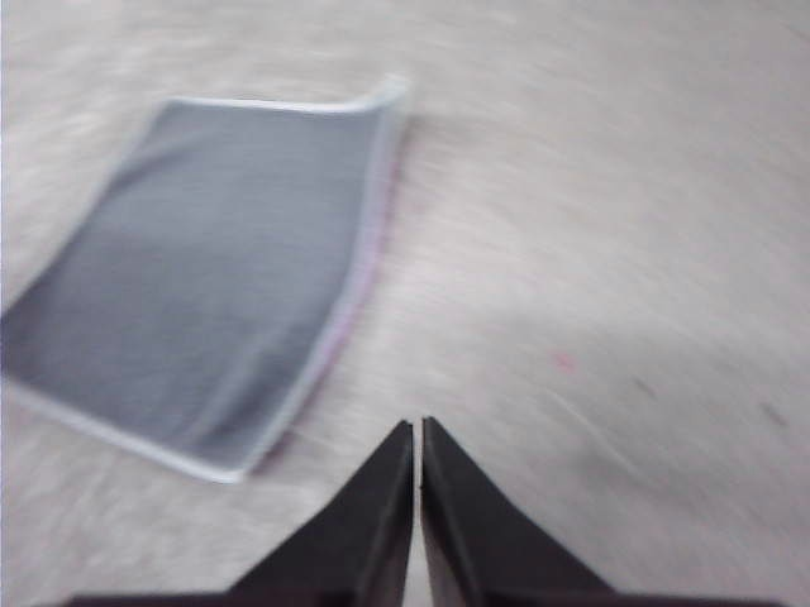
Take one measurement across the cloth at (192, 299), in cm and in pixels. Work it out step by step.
True span ≈ 25.8 cm
Edges: (101, 438), (321, 103)
Span in the image = sqrt((321 - 101)^2 + (438 - 103)^2) = 401 px
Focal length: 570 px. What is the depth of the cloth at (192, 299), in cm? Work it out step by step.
Distance = focal length * true span / span in the image = 570 * 25.8 / 401 = 36.7 cm
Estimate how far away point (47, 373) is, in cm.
33.4
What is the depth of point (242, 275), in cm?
34.7
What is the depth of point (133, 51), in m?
0.49
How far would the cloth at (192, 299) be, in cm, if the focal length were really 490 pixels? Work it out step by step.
Distance = focal length * true span / span in the image = 490 * 25.8 / 401 = 31.5 cm
